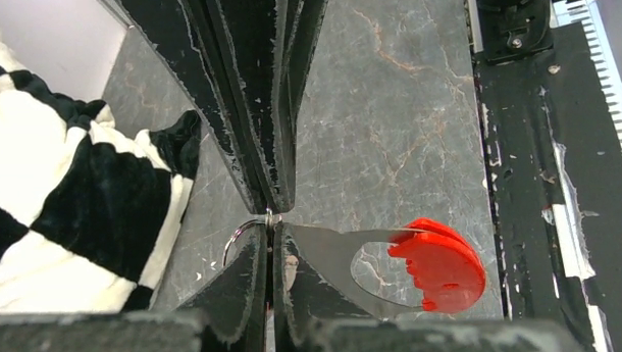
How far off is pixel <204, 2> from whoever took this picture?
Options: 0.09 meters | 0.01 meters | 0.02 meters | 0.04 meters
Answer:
0.09 meters
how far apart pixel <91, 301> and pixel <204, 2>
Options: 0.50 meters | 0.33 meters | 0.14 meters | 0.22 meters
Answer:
0.50 meters
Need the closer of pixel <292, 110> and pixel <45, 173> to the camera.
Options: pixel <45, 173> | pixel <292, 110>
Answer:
pixel <292, 110>
